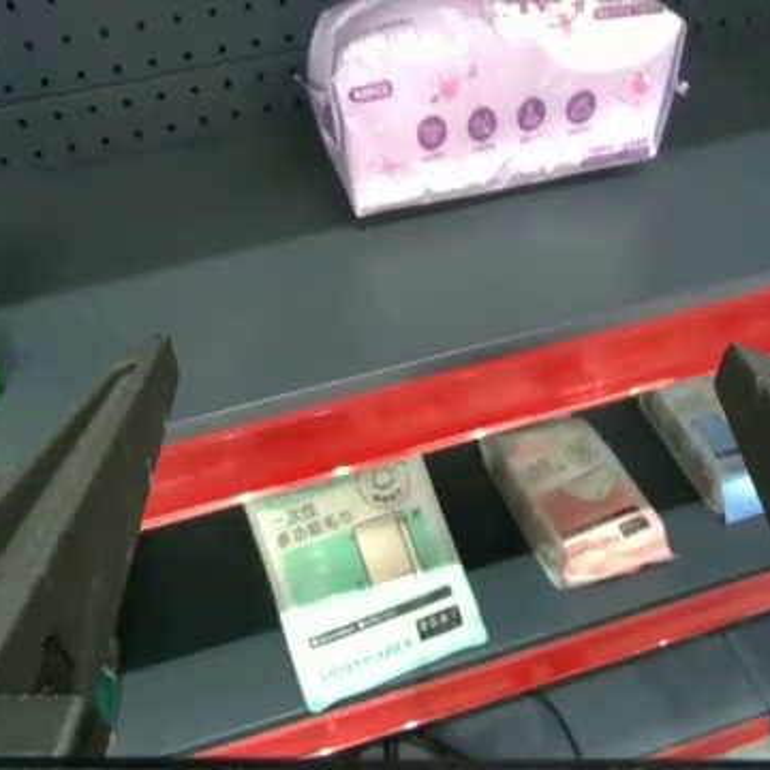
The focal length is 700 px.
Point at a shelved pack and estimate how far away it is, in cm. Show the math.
Position in the image: (353, 537)
Opposite edges: (278, 609), (453, 553)
Span in the image = √((453 − 278)² + (609 − 553)²) = 184 px
Physical span ≈ 17.6 cm
Depth = focal length × physical span ÷ span in the image = 700 × 17.6 ÷ 184 = 67.0 cm
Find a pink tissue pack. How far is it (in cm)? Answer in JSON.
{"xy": [482, 95], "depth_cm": 40.6}
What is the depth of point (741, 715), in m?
1.01
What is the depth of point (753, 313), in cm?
38.5
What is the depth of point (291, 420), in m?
0.36
